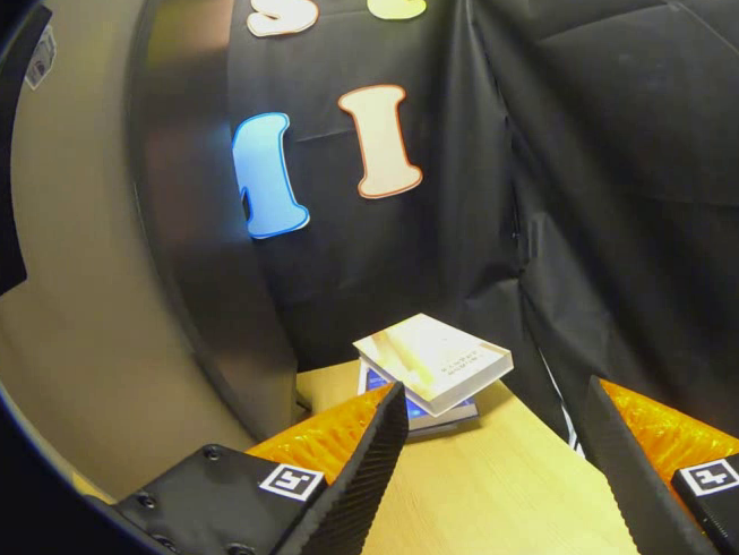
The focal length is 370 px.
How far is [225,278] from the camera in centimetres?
43.6

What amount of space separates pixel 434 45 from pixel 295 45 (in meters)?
0.39

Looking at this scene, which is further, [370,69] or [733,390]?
[370,69]

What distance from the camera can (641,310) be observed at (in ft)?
1.88

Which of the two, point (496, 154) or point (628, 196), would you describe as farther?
point (496, 154)

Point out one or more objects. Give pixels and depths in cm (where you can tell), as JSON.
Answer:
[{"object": "black cloth wall", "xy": [730, 162], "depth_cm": 28.2}, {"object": "light wooden table", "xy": [492, 524]}, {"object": "cabinet door", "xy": [74, 275]}]

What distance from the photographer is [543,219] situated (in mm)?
839

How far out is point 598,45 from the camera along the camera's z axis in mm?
415

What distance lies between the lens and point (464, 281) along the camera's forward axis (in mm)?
968

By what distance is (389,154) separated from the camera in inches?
33.50

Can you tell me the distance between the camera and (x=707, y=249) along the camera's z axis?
0.38 meters

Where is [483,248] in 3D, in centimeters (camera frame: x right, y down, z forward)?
(30.4, -8.6, 92.7)

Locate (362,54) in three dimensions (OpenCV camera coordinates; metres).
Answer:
(-0.068, -0.627, 0.768)

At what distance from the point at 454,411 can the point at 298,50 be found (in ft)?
3.08

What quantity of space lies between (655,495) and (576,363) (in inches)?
35.23

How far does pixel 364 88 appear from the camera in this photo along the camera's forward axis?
0.79 m

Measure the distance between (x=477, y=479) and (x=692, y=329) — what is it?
486mm

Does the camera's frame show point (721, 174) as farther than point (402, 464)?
No
